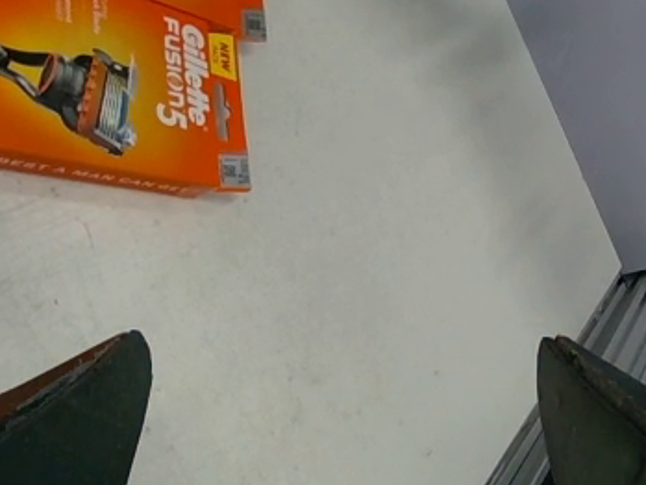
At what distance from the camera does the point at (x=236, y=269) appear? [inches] 16.4 in
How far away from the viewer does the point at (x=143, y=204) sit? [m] 0.385 m
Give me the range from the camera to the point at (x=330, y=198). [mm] 487 mm
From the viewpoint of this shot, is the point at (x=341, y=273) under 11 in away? no
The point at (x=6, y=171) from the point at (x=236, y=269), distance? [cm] 13.1 cm
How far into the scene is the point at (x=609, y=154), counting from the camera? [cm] 82.1 cm
